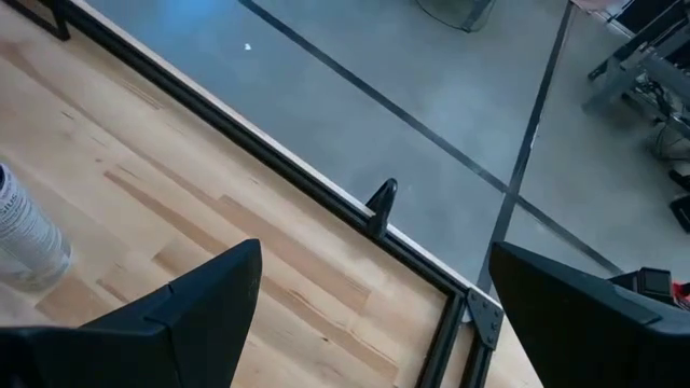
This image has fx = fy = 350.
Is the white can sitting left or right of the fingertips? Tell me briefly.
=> Left, judging by the image.
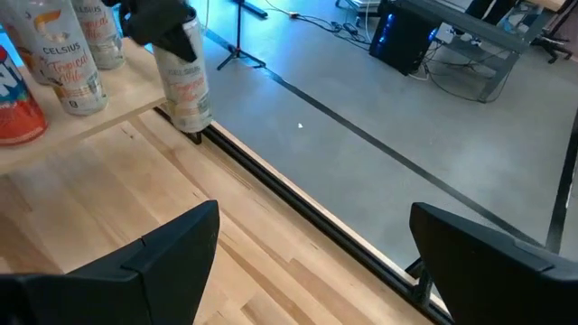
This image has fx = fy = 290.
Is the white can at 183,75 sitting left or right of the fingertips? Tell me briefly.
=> Left, judging by the image.
